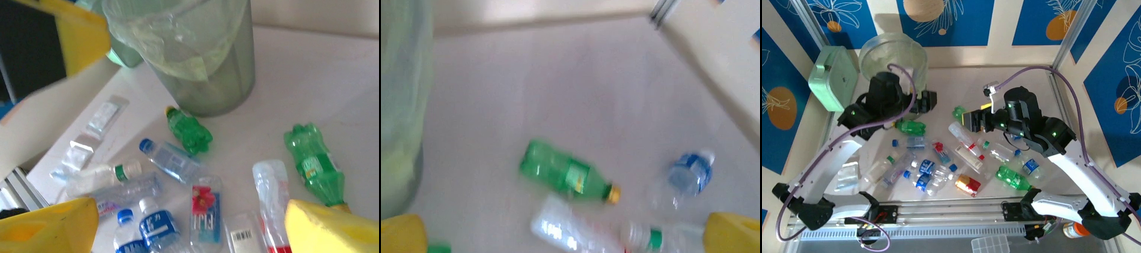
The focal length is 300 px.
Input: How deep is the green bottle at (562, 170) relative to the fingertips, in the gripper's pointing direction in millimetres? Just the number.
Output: 287
